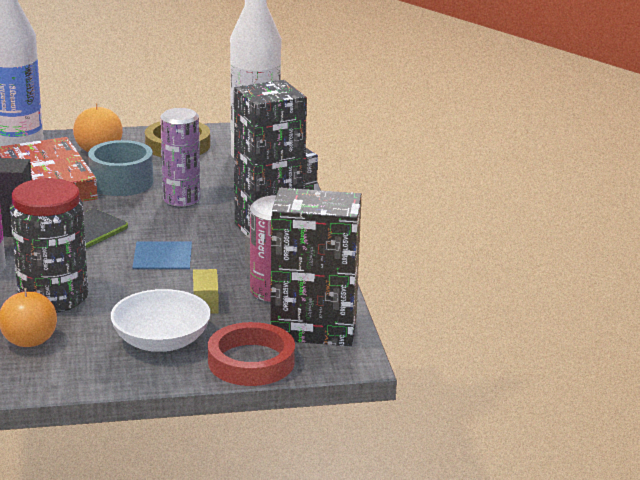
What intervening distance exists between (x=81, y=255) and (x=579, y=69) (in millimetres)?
2886

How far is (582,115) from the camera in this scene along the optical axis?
3.935m

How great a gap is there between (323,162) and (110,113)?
1.550 m

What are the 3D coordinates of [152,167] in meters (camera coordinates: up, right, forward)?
(0.106, -0.245, 2.002)

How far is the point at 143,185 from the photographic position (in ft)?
6.509

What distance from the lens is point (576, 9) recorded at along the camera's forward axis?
170.97 inches

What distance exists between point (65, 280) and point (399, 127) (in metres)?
2.259

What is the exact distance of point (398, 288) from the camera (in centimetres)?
300.6

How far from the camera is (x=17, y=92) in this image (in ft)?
6.641

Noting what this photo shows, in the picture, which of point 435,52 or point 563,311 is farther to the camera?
point 435,52

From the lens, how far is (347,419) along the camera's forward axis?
8.388ft

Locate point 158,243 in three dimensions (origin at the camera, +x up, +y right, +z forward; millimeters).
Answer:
(-5, -217, 1840)

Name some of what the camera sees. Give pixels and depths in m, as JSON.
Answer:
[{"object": "box", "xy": [315, 264], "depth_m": 1.578}, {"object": "tile", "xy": [162, 255], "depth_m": 1.810}]

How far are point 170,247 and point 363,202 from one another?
1591 mm

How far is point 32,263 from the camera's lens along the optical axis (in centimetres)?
163.9

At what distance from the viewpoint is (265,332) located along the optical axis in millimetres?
1610

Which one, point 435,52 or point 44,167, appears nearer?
point 44,167

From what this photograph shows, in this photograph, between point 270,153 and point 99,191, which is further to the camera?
point 99,191
